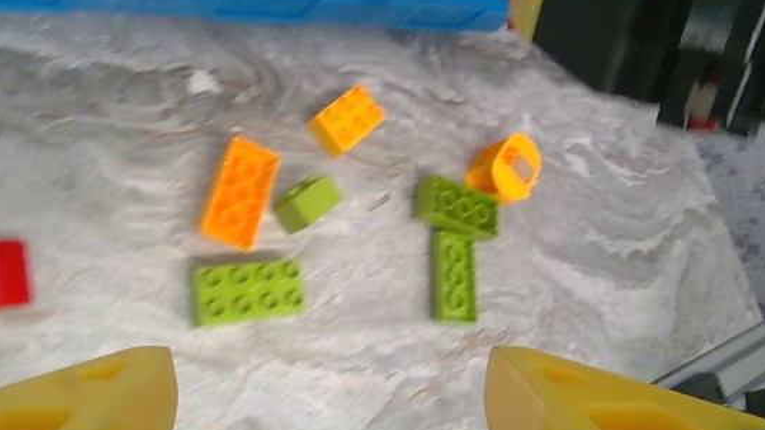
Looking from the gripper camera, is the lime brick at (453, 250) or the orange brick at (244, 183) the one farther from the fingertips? the lime brick
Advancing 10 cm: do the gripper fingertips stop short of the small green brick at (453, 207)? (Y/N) Y
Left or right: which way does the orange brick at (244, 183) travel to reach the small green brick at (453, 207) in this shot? right
